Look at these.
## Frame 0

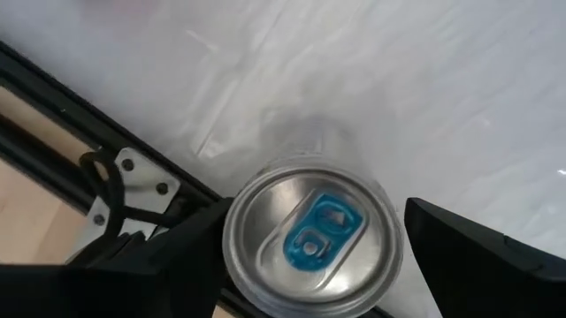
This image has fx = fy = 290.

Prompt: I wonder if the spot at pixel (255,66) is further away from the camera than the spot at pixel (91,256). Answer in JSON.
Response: {"estimate": true}

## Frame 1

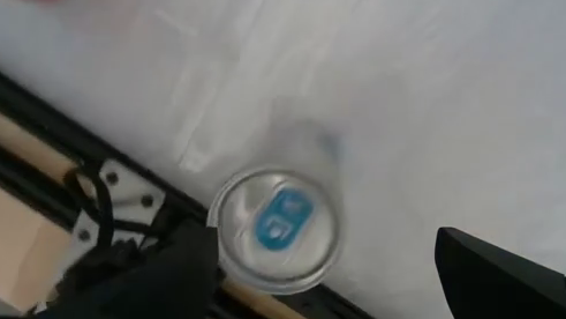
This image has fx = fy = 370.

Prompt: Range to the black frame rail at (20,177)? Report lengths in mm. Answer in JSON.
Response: {"estimate_mm": 286}

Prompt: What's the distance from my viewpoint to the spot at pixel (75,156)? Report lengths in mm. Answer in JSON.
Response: {"estimate_mm": 276}

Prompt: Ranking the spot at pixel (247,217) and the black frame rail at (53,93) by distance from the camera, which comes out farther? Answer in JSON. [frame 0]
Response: {"estimate": "black frame rail at (53,93)"}

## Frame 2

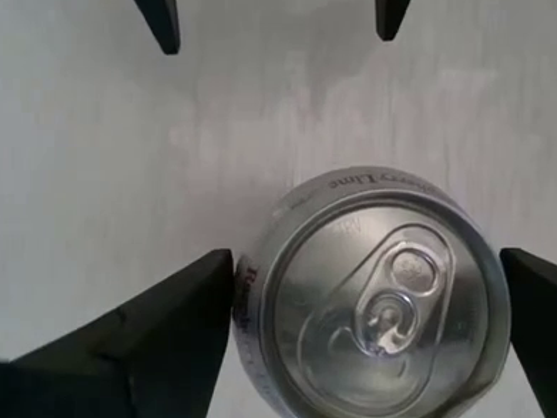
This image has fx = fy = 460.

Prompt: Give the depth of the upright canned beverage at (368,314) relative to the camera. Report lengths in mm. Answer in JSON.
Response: {"estimate_mm": 92}

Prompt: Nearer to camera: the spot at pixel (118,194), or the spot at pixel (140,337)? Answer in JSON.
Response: {"estimate": "spot at pixel (140,337)"}

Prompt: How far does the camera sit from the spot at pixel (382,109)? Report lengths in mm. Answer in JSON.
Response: {"estimate_mm": 216}

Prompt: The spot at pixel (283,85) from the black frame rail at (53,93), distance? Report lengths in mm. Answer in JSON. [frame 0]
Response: {"estimate_mm": 174}

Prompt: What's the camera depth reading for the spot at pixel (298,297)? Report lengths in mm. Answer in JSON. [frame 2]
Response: {"estimate_mm": 93}

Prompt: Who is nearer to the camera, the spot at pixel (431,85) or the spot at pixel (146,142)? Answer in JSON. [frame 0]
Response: {"estimate": "spot at pixel (431,85)"}

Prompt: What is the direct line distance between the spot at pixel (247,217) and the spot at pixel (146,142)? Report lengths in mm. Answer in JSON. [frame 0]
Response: {"estimate_mm": 176}

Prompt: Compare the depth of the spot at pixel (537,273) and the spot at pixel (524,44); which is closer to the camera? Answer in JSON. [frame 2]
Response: {"estimate": "spot at pixel (537,273)"}

